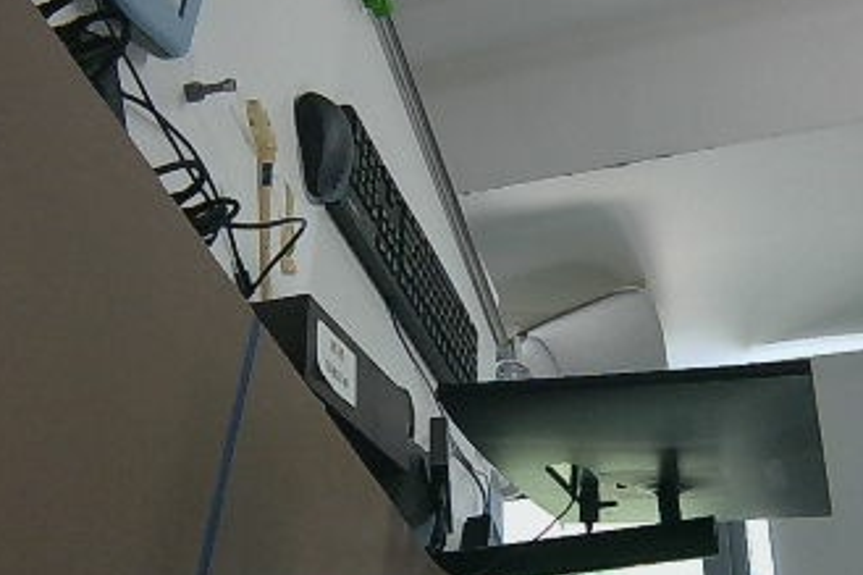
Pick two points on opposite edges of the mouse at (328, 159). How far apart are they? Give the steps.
Actual size ≈ 10.0 cm
Endpoints: (318, 96), (335, 199)
Size in pixels = √((335 - 318)² + (199 - 96)²) = 104 px
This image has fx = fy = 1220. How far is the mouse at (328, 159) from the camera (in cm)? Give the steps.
Distance from the camera = focal length · actual size / size in pixels = 1220 · 10.0 / 104 = 117.3 cm
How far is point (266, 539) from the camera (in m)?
0.778
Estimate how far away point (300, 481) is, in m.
0.841
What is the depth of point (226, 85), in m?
0.971
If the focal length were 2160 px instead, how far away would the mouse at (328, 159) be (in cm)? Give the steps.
Distance from the camera = focal length · actual size / size in pixels = 2160 · 10.0 / 104 = 207.7 cm
